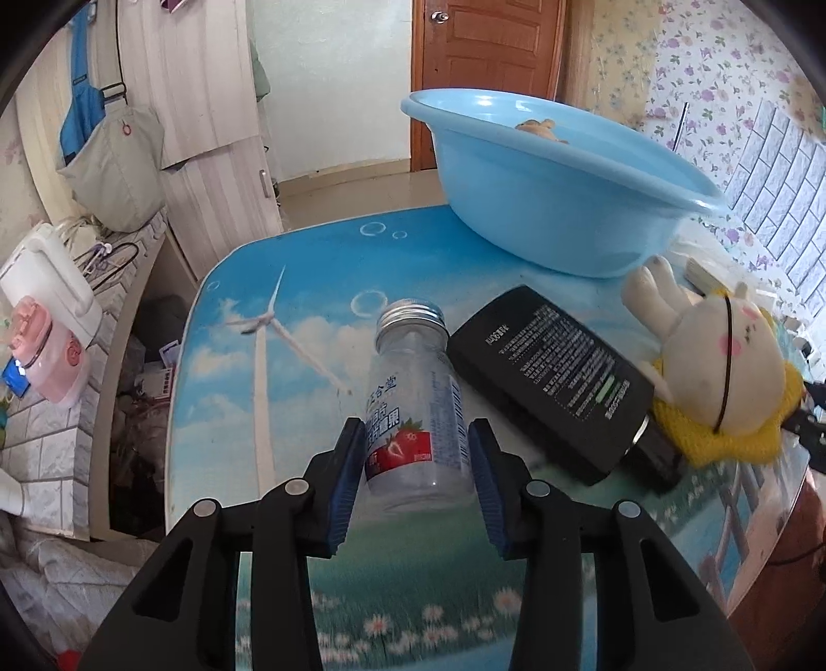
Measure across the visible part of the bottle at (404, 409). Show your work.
Physical span ≈ 3.4 cm
Edge pixels: (365, 409), (461, 409)
Span in pixels = 461 − 365 = 96 px
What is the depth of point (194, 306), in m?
0.175
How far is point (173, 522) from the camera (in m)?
0.095
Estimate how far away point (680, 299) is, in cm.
12.9
